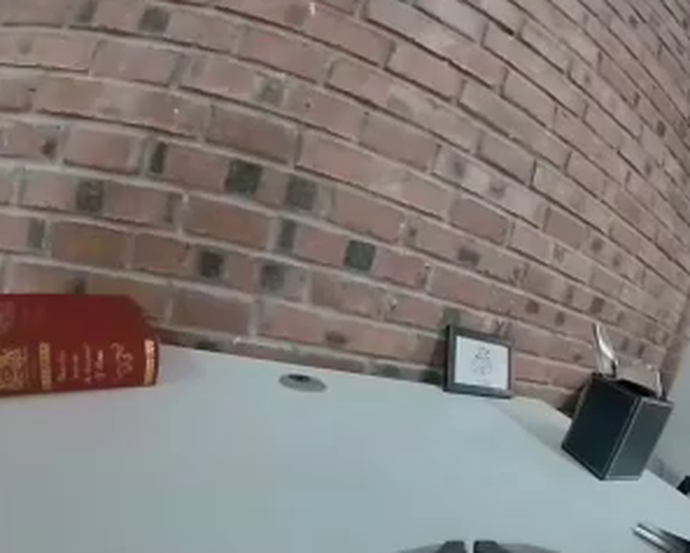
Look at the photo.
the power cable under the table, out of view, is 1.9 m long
<question>the depth at the red brick wall at (301, 64) in millimetres?</question>
<answer>About 480mm</answer>
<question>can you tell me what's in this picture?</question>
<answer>a white tabletop against a brick wall, with a thick red book on the left, a small dark-framed picture, and a black box-shaped holder with something sticking out of it on the right.</answer>
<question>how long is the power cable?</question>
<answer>1.9 m</answer>
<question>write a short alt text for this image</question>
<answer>a red book, a small framed picture and a black holder on a white table by a brick wall.</answer>
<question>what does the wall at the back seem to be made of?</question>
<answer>reddish brick with pale mortar</answer>
